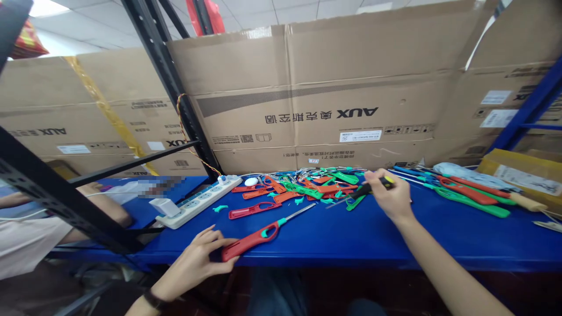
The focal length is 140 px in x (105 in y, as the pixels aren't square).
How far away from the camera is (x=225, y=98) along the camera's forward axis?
486 mm

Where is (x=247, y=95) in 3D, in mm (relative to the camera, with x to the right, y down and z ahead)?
(-129, -278, 477)

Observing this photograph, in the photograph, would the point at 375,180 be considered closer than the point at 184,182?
Yes

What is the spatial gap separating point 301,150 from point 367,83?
351 millimetres

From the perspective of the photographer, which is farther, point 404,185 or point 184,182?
point 184,182

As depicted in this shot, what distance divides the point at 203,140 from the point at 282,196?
1.431ft

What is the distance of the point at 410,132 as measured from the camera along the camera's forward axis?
1.681 feet

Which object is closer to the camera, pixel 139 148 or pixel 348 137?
pixel 348 137

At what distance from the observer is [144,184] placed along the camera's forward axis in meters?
0.607

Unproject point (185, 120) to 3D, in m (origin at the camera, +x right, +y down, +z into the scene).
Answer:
(-0.378, -0.190, 0.534)

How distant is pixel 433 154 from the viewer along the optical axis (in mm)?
576

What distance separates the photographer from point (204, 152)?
1.997 ft

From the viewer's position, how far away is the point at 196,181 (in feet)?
2.142

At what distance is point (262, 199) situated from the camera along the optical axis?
1.539 feet

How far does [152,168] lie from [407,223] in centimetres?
99.2

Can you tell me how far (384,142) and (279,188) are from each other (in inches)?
17.94

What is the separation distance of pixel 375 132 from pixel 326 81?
28.7 cm

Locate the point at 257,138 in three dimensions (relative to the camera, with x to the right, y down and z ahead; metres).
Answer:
(-0.113, -0.103, 0.556)

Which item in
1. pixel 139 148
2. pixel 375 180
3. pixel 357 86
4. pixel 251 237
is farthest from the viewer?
pixel 139 148

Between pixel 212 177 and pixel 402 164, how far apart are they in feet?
2.791

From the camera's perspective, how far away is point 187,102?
1.630 feet

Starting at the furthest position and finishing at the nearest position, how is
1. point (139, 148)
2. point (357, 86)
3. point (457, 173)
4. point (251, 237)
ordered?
point (139, 148), point (457, 173), point (357, 86), point (251, 237)

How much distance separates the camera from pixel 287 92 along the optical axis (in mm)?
462
